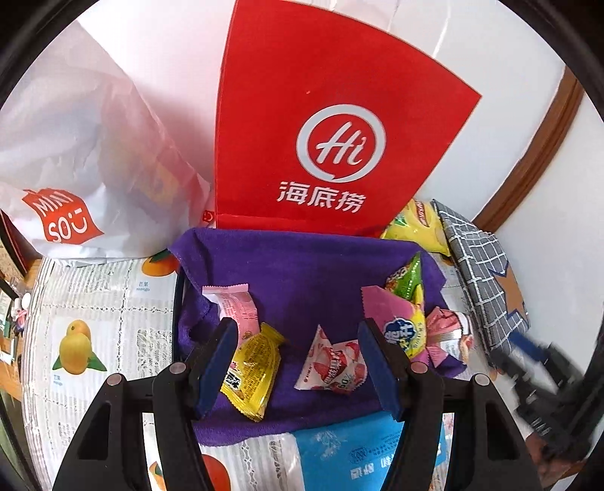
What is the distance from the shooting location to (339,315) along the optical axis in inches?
10.44

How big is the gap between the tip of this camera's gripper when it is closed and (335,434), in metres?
0.103

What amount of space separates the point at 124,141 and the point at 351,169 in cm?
20.9

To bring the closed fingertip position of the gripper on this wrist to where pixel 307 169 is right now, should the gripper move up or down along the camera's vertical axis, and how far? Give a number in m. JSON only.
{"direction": "up", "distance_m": 0.123}

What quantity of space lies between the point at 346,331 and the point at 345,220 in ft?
0.431

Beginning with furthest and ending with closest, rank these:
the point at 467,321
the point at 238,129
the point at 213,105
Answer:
the point at 213,105 > the point at 467,321 > the point at 238,129

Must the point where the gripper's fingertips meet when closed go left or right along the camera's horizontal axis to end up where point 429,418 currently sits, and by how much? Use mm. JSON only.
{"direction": "right", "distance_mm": 38}

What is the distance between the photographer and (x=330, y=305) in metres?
0.269

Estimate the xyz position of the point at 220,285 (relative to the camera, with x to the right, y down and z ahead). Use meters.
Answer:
(-0.086, 0.026, 0.246)

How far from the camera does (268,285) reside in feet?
0.862

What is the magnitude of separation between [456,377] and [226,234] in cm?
37.2

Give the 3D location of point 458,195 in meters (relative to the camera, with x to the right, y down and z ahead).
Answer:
(0.389, -0.163, 0.446)

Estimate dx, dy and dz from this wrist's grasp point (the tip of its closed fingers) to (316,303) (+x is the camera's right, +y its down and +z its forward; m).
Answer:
(0.022, 0.012, 0.136)

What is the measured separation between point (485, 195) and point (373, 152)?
51.2 cm

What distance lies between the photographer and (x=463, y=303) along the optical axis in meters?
0.340

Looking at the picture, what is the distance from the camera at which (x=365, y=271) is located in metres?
0.310

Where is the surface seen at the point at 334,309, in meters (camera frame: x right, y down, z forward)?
(0.043, 0.055, 0.268)

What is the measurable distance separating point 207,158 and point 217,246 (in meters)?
0.142

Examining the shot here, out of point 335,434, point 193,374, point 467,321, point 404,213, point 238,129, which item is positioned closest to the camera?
point 193,374

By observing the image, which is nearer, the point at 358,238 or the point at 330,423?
the point at 330,423

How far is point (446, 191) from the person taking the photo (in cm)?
43.0

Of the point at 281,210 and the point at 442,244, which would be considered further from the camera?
the point at 442,244

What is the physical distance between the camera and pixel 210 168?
30.5cm

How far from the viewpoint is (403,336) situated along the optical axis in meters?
0.208

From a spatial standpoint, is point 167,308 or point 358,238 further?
point 358,238

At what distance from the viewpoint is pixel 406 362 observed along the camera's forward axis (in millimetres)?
76

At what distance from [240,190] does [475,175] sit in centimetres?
51.9
